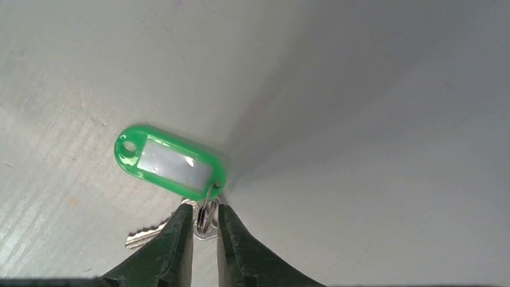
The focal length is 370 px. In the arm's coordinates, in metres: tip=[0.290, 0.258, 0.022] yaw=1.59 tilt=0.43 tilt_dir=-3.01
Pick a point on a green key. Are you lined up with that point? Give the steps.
Green key: pixel (173, 157)
Going straight down, the gripper lands at: (205, 194)
Gap right in the image: about -0.014 m
Gap up in the image: about 0.017 m
Image right, in the arm's axes = (cos(yaw), sin(yaw)) = (cos(1.59), sin(1.59)) = (-0.019, 1.000)
Image up, in the arm's axes = (-sin(yaw), cos(yaw)) = (-1.000, -0.019)
Move = gap right * image right + gap up * image up = -0.014 * (-0.019, 1.000) + 0.017 * (-1.000, -0.019) = (-0.017, -0.014) m
Target = tip + move = (0.290, 0.258) + (-0.017, -0.014) = (0.273, 0.244) m
Length of the move = sqrt((-0.017)^2 + (-0.014)^2) = 0.022 m
Lined up (within 0.02 m)? 0.022 >= 0.02, so no
